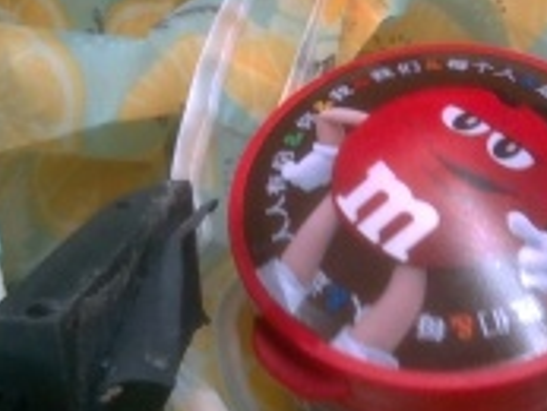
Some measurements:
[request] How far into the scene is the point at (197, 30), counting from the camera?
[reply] around 0.147 m
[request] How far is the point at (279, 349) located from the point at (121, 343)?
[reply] around 0.023 m
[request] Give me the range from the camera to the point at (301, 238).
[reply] around 0.097 m
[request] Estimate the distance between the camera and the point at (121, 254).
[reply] around 0.080 m
